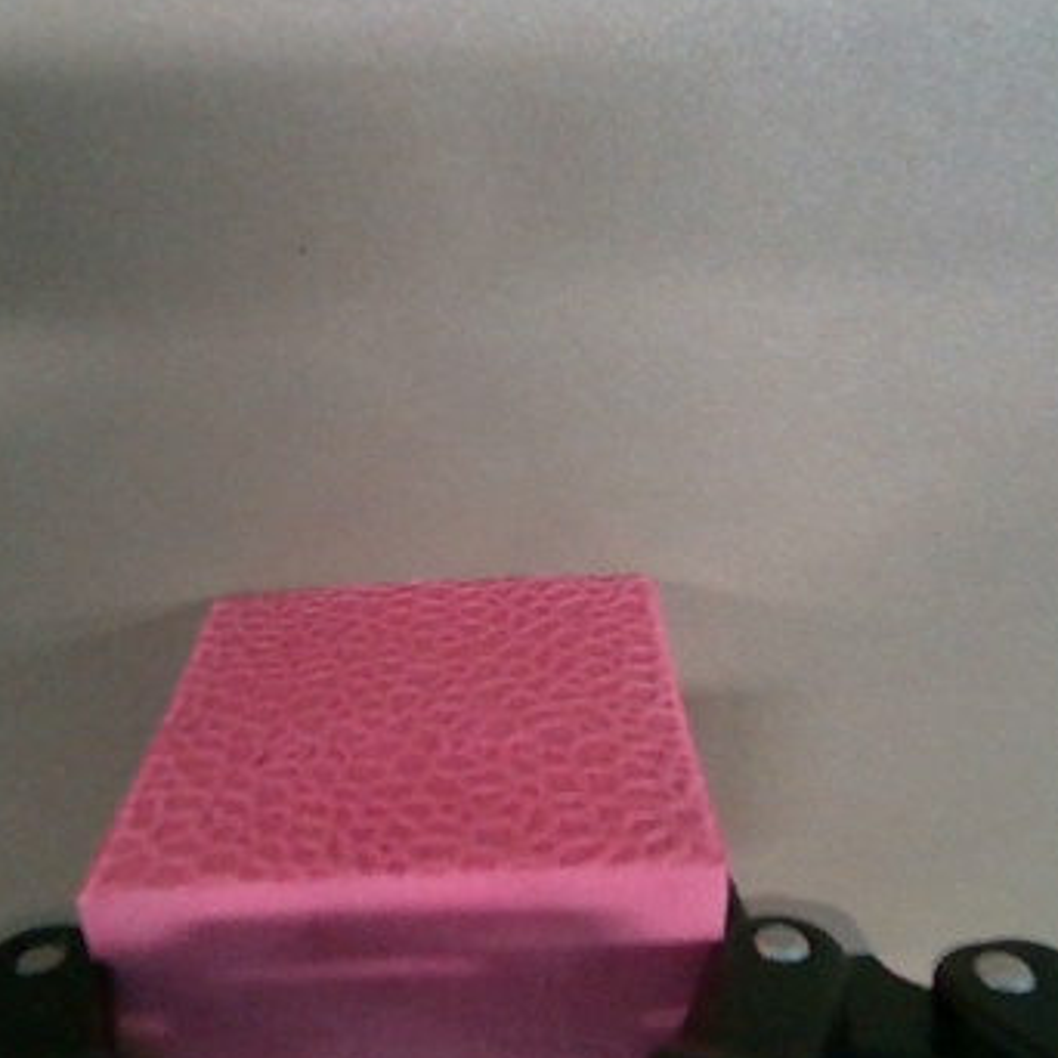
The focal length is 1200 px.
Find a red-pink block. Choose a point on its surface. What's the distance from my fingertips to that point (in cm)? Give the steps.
Where the fingertips would meet: at (438, 824), depth: about 16.4 cm
Red-pink block: at (409, 886), depth: about 11.0 cm
Ahead = object depth - fingertip depth = 11.0 - 16.4 = -5.4 cm
Right of the fingertips: about 0.1 cm
Down from the fingertips: about -1.4 cm
Straight-line distance = sqrt(ahead^2 + right^2 + down^2) = sqrt((-5.4)^2 + 0.1^2 + (-1.4)^2) = 5.6 cm
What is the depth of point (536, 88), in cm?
14.1
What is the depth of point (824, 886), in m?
0.181
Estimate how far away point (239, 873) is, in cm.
11.2
